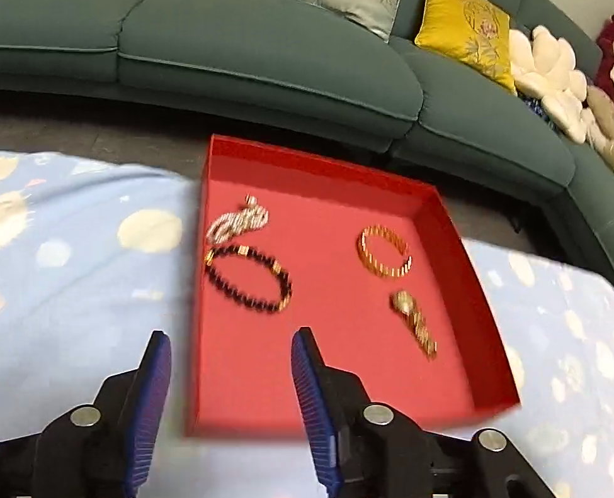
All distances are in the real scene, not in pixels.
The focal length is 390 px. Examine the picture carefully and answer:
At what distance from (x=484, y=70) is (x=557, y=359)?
1.082m

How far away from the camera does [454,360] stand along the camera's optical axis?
1.054 ft

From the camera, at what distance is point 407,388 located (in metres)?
0.285

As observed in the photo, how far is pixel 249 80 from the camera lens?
747 millimetres

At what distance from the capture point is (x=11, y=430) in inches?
6.17

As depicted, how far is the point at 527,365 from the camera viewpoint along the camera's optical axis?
1.165 feet

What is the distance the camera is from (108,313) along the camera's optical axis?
0.762 feet

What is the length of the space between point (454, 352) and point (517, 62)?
4.537 feet

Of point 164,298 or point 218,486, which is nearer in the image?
point 218,486

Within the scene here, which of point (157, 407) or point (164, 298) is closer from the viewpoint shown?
point (157, 407)

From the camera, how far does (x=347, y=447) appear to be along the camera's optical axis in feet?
0.243

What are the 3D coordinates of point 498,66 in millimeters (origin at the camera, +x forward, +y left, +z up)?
(1132, -693, 614)

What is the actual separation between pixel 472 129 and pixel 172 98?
2.443ft

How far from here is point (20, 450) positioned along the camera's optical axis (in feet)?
0.192

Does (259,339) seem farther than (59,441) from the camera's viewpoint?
Yes

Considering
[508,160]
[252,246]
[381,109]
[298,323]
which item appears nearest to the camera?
[298,323]

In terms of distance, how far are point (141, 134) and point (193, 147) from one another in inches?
6.00

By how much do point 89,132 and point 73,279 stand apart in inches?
33.36

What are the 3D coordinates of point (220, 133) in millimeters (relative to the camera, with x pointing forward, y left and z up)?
(1085, 244, 338)

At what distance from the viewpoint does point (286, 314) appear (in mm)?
288

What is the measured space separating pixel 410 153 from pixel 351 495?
1010 mm

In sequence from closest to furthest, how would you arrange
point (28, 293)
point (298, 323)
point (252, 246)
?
point (28, 293)
point (298, 323)
point (252, 246)

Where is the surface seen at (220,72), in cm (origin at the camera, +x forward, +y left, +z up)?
(72.2, 16.5, 36.0)
